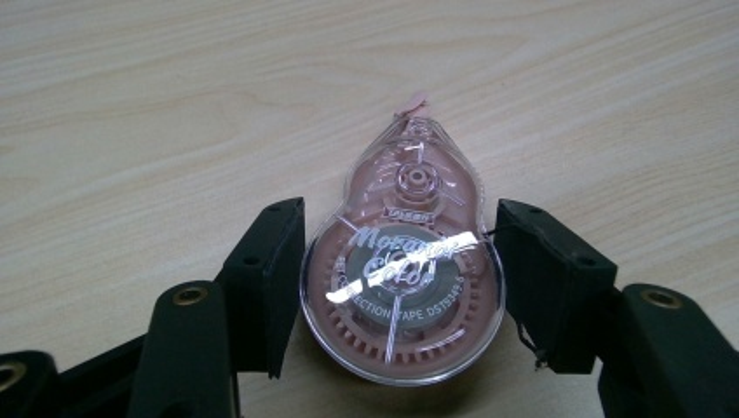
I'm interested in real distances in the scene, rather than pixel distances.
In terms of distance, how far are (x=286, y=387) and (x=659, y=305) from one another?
0.086 meters

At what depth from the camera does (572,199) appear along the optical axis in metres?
0.123

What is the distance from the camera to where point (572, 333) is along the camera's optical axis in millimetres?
71

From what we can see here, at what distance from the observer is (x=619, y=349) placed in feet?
0.214

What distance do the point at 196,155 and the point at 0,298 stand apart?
7.3 centimetres

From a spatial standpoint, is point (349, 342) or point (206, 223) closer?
point (349, 342)

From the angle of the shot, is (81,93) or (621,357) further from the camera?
(81,93)

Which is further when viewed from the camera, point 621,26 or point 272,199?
point 621,26

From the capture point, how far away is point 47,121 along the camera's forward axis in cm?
15.4

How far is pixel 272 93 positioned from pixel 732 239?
0.541ft

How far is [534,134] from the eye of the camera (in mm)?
137

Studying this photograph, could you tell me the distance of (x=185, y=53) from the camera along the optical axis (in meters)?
0.170

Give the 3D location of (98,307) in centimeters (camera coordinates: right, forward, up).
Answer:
(-8.2, 11.4, -3.0)

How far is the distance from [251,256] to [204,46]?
0.141m

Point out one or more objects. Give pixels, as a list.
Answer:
- clear pink correction tape dispenser (401, 269)

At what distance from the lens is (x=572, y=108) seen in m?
0.142

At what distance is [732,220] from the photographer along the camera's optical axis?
0.116 m

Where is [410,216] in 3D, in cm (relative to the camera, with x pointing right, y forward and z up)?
(1.0, 9.0, -0.2)
